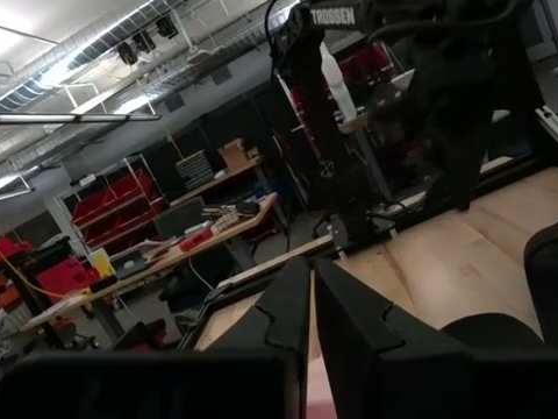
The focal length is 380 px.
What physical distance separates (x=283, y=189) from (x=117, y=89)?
2.615 meters

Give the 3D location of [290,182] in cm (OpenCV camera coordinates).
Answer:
(14.7, -37.4, 518.8)

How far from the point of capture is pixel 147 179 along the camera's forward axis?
17.183 ft

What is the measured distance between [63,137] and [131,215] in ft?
4.774

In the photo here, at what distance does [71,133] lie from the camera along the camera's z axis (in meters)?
5.187

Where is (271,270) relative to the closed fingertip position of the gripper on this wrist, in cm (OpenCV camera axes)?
(-2.8, 12.7, 79.8)

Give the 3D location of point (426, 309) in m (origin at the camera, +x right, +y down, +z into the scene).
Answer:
(0.191, 0.130, 0.488)

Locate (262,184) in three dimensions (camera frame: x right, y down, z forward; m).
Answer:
(-0.235, -0.341, 5.163)

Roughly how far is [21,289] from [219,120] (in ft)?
10.484

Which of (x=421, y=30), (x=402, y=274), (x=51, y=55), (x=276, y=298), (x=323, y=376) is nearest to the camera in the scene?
(x=276, y=298)

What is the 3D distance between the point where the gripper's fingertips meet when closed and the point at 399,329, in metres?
0.046

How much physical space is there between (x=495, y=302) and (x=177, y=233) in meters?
2.978

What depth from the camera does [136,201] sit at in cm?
516.5

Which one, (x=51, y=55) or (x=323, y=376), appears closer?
(x=323, y=376)

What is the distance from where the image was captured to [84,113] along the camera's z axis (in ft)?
16.456

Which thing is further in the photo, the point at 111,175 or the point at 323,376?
the point at 111,175

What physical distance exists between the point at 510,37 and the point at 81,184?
5555 millimetres

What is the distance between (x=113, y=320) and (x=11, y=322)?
0.751 meters

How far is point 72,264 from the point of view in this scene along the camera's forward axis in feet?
9.946

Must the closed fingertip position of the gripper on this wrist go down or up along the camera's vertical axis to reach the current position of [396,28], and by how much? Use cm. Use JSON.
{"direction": "up", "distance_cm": 22.3}

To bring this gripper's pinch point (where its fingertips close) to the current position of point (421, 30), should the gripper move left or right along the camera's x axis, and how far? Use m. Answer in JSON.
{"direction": "right", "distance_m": 0.143}

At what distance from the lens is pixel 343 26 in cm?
52.5

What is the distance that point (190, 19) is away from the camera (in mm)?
4898

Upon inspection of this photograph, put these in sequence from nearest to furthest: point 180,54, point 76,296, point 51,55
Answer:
point 76,296
point 51,55
point 180,54

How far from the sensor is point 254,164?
16.828 feet

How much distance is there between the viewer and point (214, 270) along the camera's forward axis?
299.9cm

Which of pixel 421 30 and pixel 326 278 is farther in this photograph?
pixel 421 30
